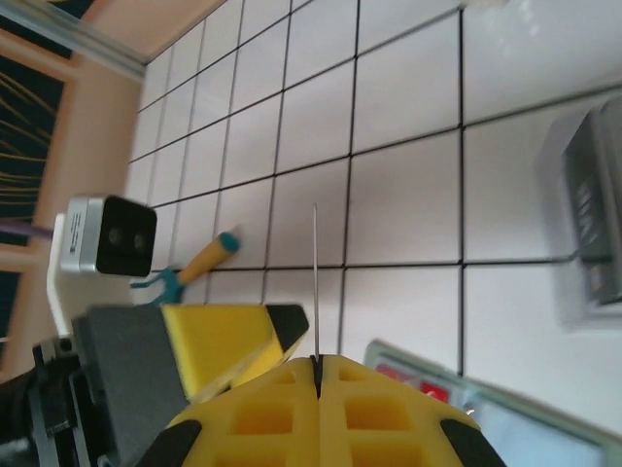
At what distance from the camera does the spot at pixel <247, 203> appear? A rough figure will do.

43 cm

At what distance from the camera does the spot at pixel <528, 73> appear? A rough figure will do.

25 cm

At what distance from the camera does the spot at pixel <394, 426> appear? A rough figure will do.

7 cm

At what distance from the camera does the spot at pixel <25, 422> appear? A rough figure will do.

16 cm

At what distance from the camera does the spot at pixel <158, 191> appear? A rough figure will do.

59 cm

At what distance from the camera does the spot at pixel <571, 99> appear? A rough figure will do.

23 cm

